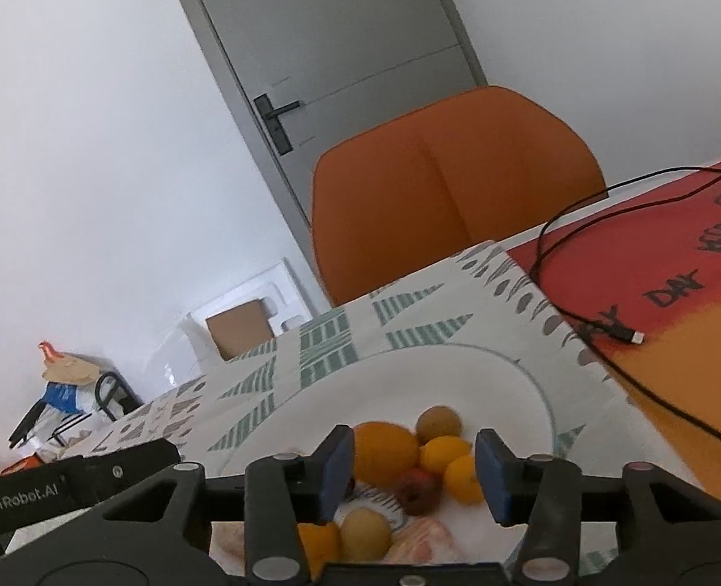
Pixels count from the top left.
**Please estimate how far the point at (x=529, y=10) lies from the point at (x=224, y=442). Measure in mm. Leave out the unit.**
1215

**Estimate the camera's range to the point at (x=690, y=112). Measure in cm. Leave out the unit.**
63.5

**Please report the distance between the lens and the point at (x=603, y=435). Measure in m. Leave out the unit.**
0.198

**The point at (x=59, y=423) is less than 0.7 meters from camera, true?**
No.

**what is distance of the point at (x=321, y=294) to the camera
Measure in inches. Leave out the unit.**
70.3

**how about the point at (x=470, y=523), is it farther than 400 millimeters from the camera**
No.

